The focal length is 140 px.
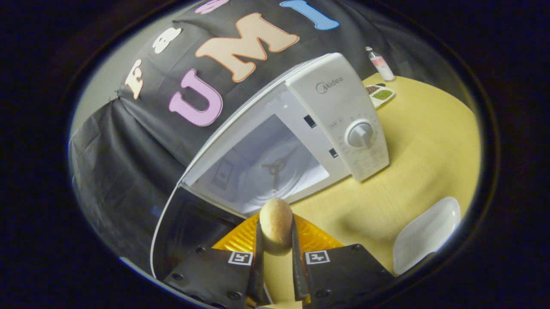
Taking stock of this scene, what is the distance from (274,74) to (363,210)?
575 millimetres

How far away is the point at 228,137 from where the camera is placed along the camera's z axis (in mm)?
208

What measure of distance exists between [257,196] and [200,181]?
0.498 feet

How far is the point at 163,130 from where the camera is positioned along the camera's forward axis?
62.7cm

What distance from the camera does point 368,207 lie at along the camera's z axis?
0.198 meters

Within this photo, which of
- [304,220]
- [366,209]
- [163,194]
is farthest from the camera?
[163,194]

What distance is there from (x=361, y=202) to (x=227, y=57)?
0.685m

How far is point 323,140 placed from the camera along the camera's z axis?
219mm

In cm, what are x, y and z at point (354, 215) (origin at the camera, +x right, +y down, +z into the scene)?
(14.8, 12.4, 20.8)

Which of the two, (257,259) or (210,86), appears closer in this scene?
(257,259)

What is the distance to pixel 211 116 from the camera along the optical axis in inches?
23.04

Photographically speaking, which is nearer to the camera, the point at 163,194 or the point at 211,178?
the point at 211,178

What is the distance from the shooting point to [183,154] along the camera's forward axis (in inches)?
29.38

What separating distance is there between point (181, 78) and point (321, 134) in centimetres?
67.5

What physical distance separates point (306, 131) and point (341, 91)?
95 millimetres

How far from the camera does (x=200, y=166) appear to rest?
0.243 meters

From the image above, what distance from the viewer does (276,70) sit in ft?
1.456

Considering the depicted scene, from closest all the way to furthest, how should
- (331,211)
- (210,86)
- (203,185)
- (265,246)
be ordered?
1. (265,246)
2. (331,211)
3. (203,185)
4. (210,86)

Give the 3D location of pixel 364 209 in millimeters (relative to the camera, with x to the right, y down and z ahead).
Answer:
(165, 110, 203)

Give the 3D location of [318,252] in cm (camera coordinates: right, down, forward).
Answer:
(2.6, 6.8, 6.3)

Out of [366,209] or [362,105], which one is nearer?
[362,105]

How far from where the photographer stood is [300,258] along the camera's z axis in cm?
6.3

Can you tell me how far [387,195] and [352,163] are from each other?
4.22 inches
